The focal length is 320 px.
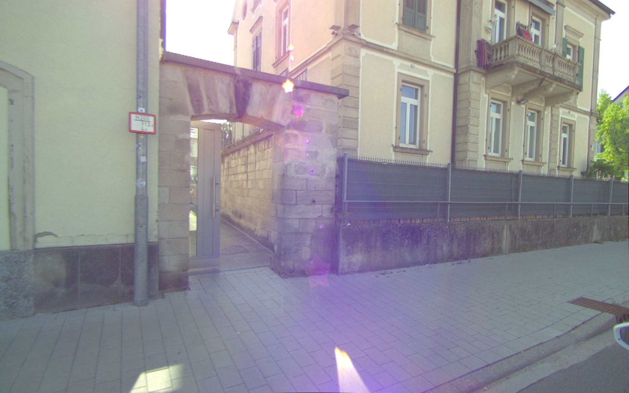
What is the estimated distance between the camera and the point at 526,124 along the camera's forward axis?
44.3 ft

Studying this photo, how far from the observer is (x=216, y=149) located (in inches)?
197

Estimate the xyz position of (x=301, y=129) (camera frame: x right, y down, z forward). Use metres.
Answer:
(-0.22, -1.00, 4.84)

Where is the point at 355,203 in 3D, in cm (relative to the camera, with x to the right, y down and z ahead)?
(65, 7, 546)

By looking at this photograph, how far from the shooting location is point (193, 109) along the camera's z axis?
13.2ft

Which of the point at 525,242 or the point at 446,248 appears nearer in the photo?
the point at 446,248

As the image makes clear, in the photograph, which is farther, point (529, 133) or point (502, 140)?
point (529, 133)

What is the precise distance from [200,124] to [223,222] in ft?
17.1

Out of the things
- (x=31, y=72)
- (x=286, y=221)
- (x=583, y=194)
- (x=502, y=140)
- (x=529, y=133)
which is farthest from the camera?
(x=529, y=133)

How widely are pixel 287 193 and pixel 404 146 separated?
21.0 feet

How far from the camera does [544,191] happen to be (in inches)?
334

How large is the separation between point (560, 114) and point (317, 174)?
15.7 meters

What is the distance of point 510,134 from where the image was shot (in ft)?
40.8

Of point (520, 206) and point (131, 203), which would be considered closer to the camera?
point (131, 203)

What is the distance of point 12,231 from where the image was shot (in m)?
3.12

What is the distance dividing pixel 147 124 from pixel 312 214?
2536 mm

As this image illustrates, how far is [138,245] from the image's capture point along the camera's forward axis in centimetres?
346

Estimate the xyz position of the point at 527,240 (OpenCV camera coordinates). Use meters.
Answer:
(5.14, 0.98, 7.85)

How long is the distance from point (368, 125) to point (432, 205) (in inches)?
155

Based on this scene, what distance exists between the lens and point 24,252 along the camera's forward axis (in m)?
3.20

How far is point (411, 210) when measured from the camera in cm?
607

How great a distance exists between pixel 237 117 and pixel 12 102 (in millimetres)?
2386

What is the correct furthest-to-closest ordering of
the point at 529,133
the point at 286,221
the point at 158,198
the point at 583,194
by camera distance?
the point at 529,133
the point at 583,194
the point at 286,221
the point at 158,198
